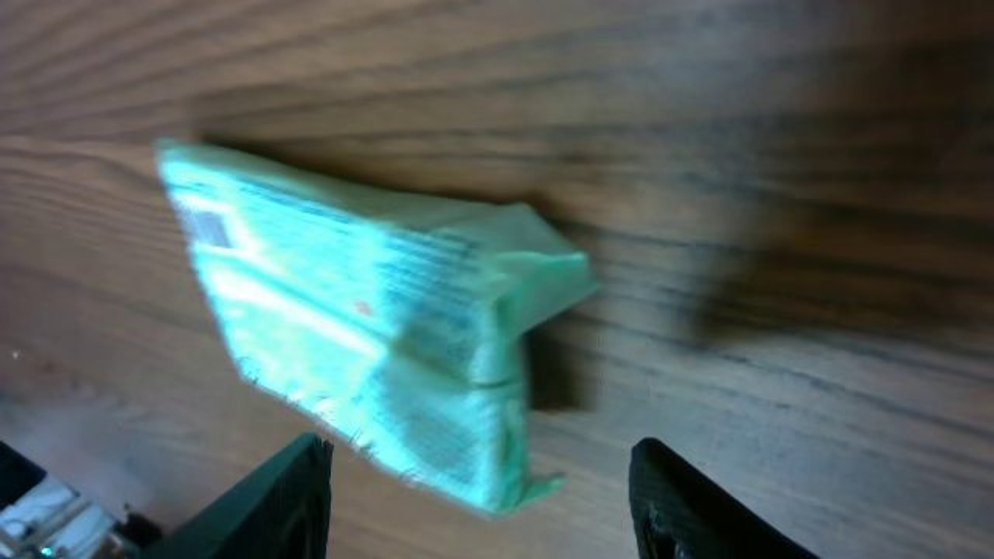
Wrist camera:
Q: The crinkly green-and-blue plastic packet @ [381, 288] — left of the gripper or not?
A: Yes
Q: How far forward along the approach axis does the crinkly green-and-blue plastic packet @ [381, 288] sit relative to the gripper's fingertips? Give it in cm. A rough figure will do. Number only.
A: 2
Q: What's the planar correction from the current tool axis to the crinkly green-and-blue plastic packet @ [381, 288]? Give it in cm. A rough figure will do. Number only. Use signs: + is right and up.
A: (-2, 3)
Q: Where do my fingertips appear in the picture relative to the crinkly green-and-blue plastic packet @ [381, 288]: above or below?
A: Below
